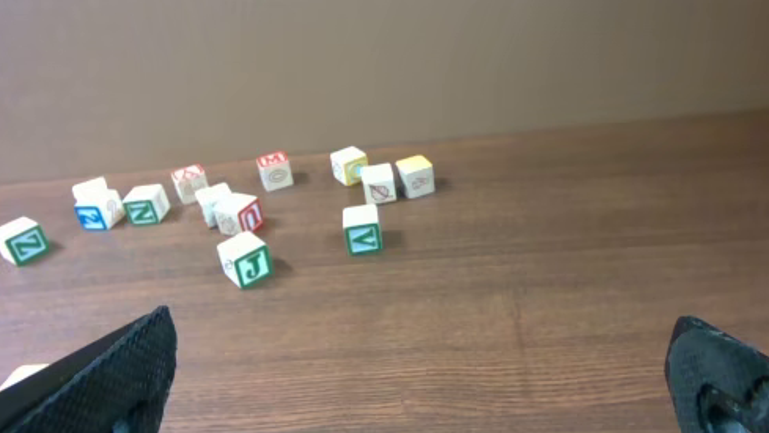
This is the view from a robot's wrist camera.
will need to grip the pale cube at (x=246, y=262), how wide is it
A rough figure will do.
About 4 centimeters.
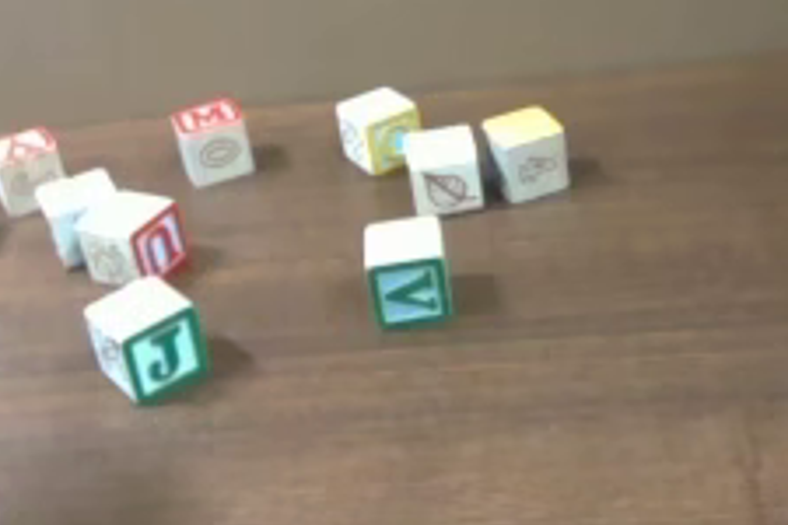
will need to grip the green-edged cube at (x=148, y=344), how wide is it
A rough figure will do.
About 3 centimeters.
